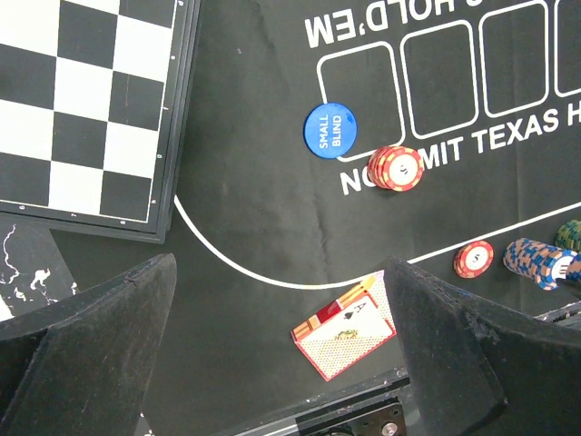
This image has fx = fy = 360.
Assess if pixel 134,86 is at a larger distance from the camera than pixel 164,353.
No

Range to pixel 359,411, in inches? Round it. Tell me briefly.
The depth is 17 inches.

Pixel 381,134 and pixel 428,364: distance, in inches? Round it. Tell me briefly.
About 10 inches apart.

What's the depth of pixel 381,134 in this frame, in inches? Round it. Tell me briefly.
13 inches from the camera.

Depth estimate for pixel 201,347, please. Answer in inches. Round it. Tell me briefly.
It's roughly 14 inches from the lens.

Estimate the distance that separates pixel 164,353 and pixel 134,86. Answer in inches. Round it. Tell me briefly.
It's about 10 inches.

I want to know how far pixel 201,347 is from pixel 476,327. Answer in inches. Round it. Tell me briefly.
Looks like 13 inches.

